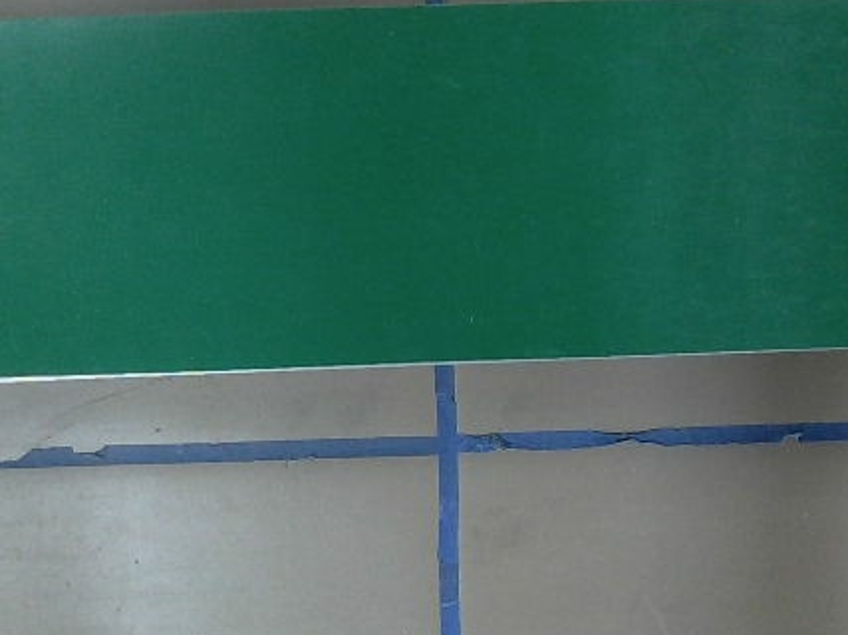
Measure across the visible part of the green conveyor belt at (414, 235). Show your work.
Actual size ≈ 14.7 cm
Edge pixels: (406, 8), (419, 359)
Size in pixels = √((419 - 406)² + (359 - 8)²) = 351 px
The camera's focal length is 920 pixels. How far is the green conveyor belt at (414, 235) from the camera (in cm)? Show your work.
Depth = focal length × actual size / size in pixels = 920 × 14.7 / 351 = 38.5 cm
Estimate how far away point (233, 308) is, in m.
0.395
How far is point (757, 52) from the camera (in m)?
0.391
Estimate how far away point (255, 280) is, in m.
0.394
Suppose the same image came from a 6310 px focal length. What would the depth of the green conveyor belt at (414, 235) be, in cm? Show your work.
Depth = focal length × actual size / size in pixels = 6310 × 14.7 / 351 = 264.3 cm
